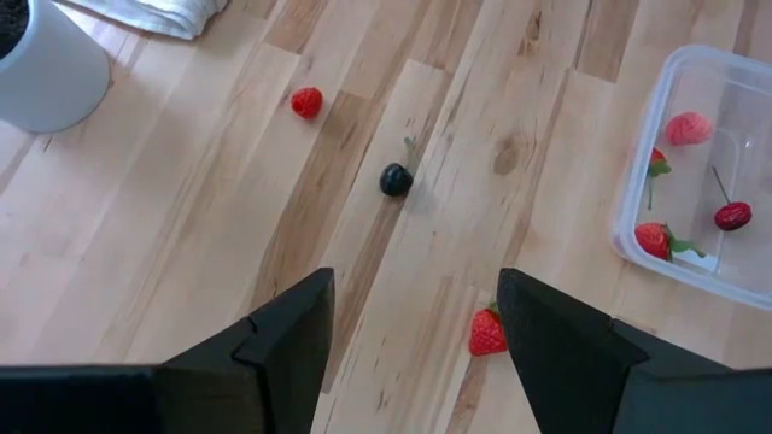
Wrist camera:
1. If only the red strawberry at (486, 338) can be moved, which way, left or right, should it go in the camera image to line up with the gripper?
left
2. Which way should the white cloth at (175, 18) slide to reach the nearer side edge of the photo, right or left?
left
